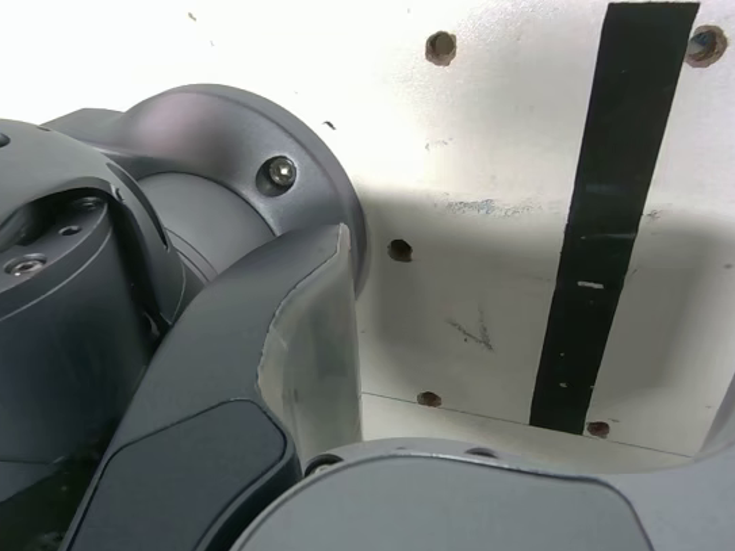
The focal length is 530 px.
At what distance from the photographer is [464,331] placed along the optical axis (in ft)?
0.643

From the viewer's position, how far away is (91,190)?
10.0 centimetres

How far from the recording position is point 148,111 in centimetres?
16.7

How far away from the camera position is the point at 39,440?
90mm

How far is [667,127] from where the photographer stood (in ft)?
0.470

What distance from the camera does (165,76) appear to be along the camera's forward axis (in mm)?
173

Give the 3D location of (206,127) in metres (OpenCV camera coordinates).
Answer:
(-0.050, -0.046, 0.162)

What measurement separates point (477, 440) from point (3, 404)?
0.183 metres

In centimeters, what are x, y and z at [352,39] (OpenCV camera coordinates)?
(-0.4, -6.8, 15.2)

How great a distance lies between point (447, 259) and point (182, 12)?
11.5cm

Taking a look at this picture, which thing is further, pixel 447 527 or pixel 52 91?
pixel 52 91

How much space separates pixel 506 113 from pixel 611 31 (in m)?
0.031

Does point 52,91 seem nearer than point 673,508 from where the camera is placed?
No

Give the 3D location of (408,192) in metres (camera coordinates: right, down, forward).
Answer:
(0.013, -0.027, 0.173)

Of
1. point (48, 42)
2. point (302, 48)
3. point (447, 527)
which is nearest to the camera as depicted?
point (447, 527)

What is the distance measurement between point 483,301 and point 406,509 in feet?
0.450

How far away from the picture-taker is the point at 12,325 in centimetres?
8.2

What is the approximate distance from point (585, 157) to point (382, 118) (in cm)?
6.0

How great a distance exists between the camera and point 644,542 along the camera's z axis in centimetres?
5.2

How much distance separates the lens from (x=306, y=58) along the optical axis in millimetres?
158

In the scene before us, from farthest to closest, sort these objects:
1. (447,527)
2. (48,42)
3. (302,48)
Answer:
(48,42), (302,48), (447,527)

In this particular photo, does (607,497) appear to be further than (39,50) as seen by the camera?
No

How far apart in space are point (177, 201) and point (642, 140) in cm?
13.0
